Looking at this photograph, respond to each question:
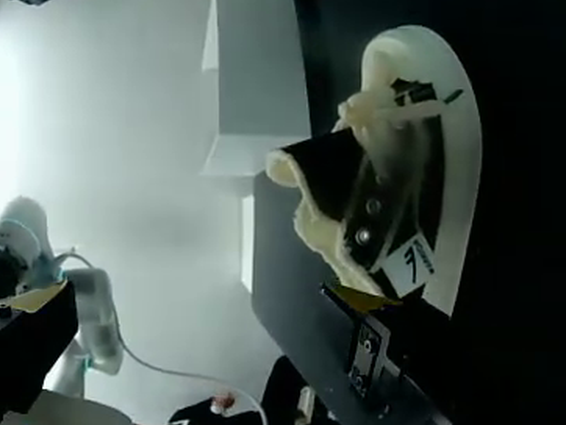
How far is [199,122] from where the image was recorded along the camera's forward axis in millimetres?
1662

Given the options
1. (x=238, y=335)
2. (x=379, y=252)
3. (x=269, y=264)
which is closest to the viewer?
(x=379, y=252)

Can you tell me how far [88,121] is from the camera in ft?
4.853

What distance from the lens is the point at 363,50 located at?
0.327 m

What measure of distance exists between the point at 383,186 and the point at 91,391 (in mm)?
2073

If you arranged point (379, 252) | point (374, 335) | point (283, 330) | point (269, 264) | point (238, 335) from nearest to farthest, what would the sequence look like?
point (374, 335)
point (379, 252)
point (283, 330)
point (269, 264)
point (238, 335)

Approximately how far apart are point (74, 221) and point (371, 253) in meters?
1.717

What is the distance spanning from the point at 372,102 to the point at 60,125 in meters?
1.792

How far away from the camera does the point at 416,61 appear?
191 millimetres

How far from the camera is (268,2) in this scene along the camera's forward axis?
1.587 ft

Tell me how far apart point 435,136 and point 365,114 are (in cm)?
4.9

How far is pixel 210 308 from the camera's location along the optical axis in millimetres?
1733

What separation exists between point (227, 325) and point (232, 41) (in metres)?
1.604

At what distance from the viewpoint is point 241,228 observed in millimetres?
1759

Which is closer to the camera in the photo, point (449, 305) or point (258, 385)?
point (449, 305)

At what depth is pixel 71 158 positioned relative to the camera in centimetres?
146.4

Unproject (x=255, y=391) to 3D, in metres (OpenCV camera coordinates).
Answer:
(-0.103, 1.100, 1.820)

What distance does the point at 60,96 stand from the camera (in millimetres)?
1418

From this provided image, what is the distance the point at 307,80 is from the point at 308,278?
0.305m

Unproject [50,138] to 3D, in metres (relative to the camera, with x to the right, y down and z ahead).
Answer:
(-1.229, -0.383, 1.420)

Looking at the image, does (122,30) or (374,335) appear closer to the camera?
(374,335)

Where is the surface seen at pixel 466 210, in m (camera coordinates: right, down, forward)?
(0.127, 0.002, 0.201)

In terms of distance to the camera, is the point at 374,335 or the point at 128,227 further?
the point at 128,227
